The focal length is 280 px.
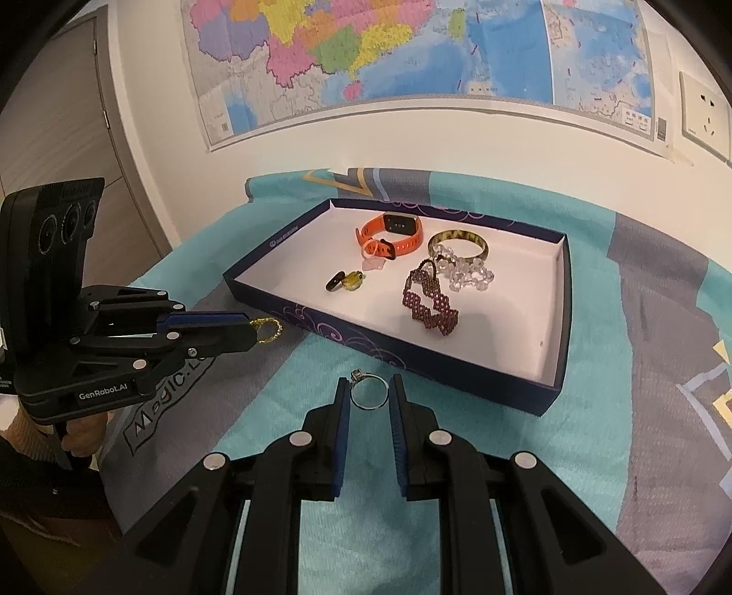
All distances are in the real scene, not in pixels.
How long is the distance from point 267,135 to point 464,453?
60.6cm

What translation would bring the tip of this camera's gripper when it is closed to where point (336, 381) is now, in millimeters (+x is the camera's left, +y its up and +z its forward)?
(22, -7, 57)

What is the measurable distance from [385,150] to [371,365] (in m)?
0.331

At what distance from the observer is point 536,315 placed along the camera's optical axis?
193 millimetres

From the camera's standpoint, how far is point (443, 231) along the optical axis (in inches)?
11.12

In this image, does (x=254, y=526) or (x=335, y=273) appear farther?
(x=335, y=273)

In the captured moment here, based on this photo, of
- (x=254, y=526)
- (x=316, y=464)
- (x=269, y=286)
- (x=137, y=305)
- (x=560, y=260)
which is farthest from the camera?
(x=269, y=286)

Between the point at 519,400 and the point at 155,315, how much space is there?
225 mm

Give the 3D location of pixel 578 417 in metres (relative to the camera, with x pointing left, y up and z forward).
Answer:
(-0.132, -0.063, 0.130)

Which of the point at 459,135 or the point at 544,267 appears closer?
the point at 544,267

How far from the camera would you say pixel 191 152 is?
636 mm

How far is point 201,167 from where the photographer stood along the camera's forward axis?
657 mm

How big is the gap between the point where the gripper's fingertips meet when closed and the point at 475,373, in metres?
0.060

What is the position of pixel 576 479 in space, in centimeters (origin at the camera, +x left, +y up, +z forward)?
(-11.7, -9.1, 10.4)

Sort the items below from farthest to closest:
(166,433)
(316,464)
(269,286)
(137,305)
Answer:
(269,286) → (166,433) → (137,305) → (316,464)

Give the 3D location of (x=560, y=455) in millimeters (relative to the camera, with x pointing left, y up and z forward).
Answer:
(-110, -79, 118)

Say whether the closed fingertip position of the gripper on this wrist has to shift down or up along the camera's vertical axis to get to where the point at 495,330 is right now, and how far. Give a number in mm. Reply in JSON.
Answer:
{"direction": "up", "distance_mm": 26}

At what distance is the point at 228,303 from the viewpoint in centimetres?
27.4

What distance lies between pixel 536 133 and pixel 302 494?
383 millimetres

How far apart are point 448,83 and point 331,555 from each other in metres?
0.452

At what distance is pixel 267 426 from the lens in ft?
0.551

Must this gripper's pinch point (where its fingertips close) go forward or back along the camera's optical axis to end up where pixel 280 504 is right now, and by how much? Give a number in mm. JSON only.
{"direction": "back", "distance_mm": 76}

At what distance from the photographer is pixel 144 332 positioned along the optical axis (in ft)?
0.456

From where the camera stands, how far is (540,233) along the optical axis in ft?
0.767

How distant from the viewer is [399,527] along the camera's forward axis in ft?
0.370

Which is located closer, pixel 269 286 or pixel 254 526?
pixel 254 526

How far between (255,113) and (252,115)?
0.048 ft
